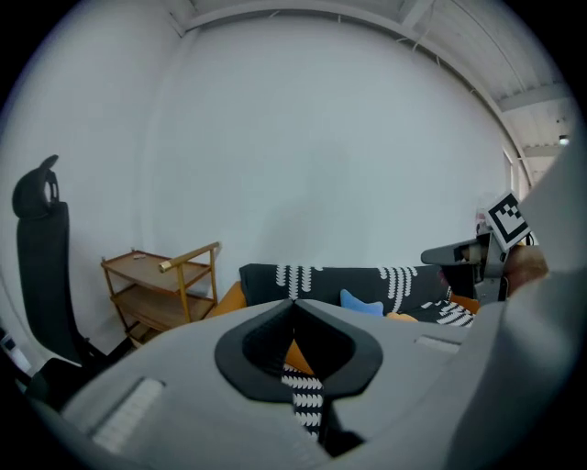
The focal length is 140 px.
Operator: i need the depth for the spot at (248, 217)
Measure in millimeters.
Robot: 720
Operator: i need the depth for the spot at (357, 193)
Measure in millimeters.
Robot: 730
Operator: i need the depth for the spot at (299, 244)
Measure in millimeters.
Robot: 775
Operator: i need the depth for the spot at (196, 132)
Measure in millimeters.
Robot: 599
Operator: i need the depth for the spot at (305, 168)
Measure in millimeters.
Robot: 690
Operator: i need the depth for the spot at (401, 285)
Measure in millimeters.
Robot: 777
